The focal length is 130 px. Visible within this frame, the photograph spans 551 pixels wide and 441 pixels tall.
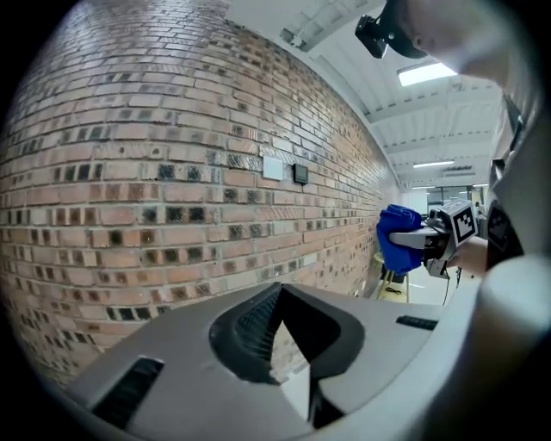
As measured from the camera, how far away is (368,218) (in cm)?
126.0

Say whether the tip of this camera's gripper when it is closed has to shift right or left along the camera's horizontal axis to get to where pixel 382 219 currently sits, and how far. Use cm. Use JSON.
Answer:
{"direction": "right", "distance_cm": 20.3}

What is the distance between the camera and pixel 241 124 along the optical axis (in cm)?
41.6

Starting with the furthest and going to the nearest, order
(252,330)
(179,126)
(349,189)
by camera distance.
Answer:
(349,189) → (179,126) → (252,330)

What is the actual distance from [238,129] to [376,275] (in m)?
2.63

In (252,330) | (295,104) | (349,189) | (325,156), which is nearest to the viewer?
(252,330)

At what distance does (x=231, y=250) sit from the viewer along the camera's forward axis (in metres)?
0.41

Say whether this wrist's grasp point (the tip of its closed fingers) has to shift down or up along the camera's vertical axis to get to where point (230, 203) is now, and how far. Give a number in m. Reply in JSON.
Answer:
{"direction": "up", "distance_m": 0.104}

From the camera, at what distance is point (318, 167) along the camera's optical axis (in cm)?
69.2

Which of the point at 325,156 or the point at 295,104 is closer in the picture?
the point at 295,104

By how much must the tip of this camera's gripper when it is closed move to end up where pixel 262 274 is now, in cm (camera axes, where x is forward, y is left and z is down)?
(37.9, 7.0, 16.5)

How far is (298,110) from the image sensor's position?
0.59 m

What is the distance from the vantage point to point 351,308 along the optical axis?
0.06 meters

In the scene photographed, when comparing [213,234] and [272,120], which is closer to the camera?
[213,234]

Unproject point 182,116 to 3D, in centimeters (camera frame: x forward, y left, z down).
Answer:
(29.2, 30.0, -32.5)

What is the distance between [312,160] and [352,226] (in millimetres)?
659

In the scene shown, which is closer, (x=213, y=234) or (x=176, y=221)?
(x=176, y=221)

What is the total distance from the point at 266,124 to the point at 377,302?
628 mm

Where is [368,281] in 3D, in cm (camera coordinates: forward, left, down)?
(149.1, -126.7, 86.5)

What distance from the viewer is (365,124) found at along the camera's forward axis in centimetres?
141.4

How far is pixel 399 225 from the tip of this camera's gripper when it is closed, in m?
0.24

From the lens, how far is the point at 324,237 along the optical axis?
734mm

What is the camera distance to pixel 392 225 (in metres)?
0.20

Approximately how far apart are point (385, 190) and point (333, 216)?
2.08m

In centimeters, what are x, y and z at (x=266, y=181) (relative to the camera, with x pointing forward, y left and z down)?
(49.1, 4.4, -14.7)

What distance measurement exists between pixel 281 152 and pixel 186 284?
23.90 inches

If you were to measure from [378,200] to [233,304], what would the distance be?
2123mm
